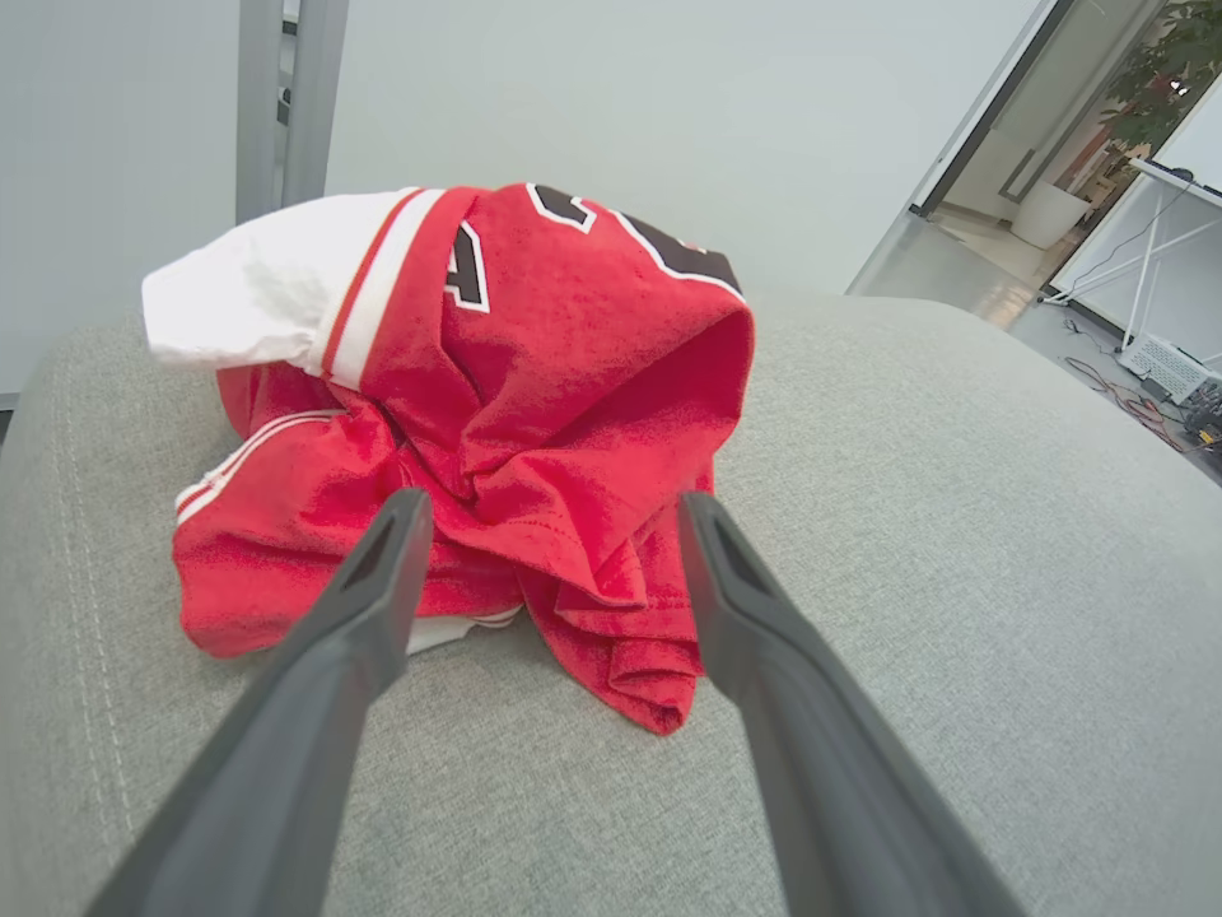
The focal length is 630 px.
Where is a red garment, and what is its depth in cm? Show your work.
Position in the image: (533, 348)
Edge pixels: (435, 613), (509, 186)
Span in the image = √((509 − 435)² + (613 − 186)²) = 433 px
Actual span ≈ 14.0 cm
Distance from the camera = focal length × actual span ÷ span in the image = 630 × 14.0 ÷ 433 = 20.4 cm
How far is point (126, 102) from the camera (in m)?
0.472
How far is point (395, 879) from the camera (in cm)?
16.6
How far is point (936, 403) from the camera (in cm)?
49.5
